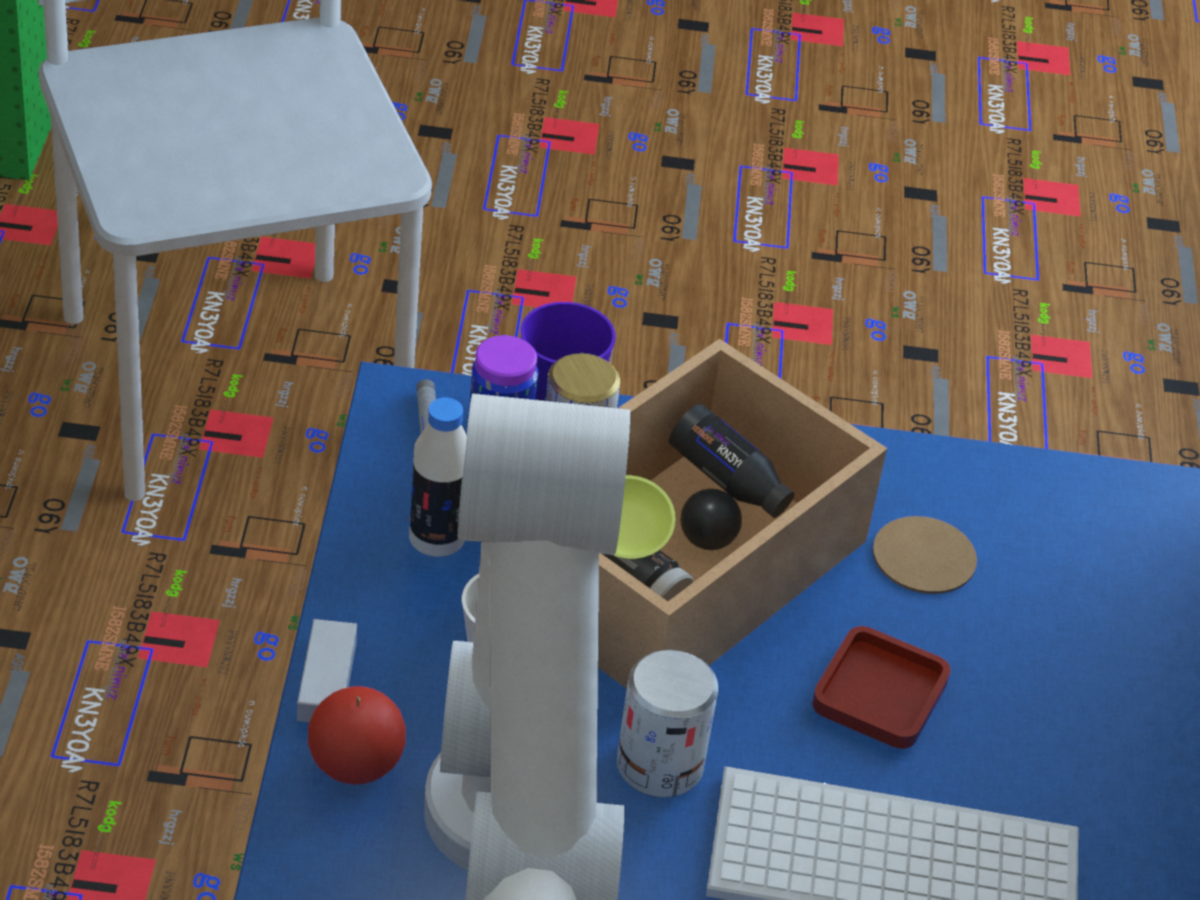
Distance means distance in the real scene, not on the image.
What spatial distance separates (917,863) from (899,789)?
9.3cm

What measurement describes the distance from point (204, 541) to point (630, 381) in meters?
0.69

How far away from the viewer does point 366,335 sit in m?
3.88

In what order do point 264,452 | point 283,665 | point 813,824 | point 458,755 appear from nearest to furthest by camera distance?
point 458,755
point 813,824
point 283,665
point 264,452

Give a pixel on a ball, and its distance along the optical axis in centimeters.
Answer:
(711, 519), 238.0 centimeters

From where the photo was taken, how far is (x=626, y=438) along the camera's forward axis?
1866 millimetres

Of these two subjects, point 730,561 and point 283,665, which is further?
point 283,665

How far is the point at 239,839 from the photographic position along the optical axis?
10.473 ft

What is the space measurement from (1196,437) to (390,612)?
189.1cm

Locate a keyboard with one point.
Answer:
(878, 847)

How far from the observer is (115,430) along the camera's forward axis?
12.095 feet

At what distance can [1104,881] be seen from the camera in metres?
2.19

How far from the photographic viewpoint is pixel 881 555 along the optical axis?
95.79 inches

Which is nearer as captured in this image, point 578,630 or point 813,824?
point 578,630

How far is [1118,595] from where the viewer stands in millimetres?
2429

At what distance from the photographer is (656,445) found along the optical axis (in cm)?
244.9

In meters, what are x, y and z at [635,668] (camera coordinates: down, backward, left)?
(0.180, -2.162, -0.029)

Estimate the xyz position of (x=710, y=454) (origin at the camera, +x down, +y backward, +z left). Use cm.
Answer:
(0.4, -239.3, -10.1)

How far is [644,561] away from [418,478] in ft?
0.70
